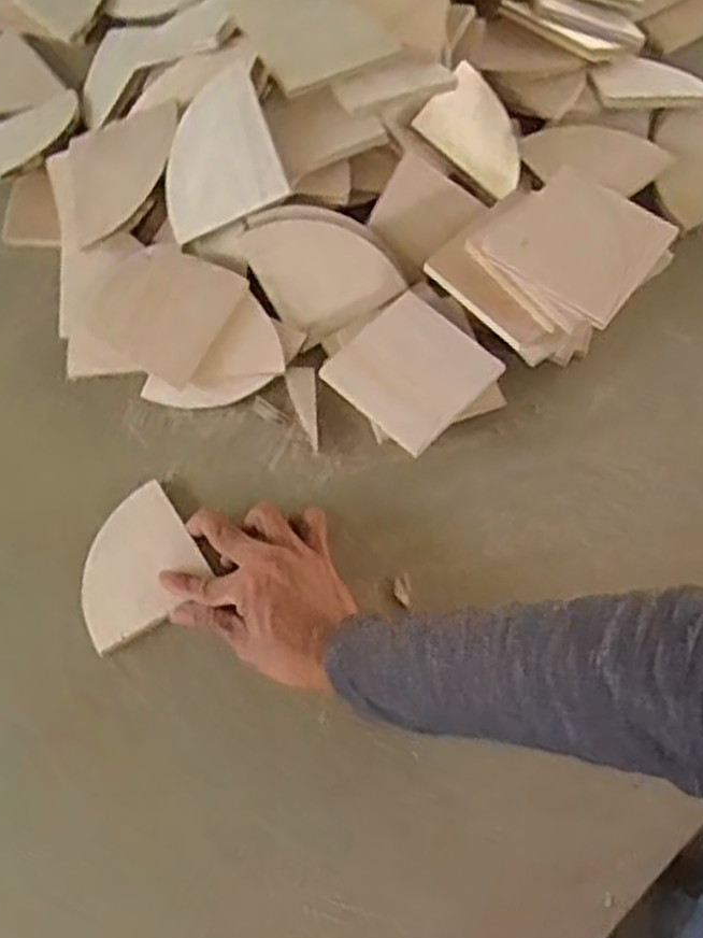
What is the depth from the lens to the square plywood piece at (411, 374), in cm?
65.8
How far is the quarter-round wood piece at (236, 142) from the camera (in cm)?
65.5
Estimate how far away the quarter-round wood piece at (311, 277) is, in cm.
67.7
